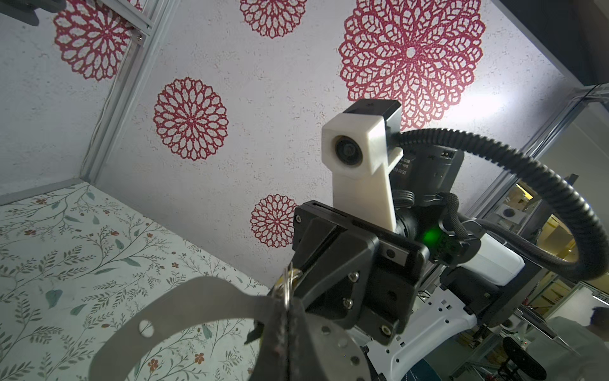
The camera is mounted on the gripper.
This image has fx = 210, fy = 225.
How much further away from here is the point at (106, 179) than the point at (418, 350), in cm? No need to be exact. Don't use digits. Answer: Twenty-five centimetres.
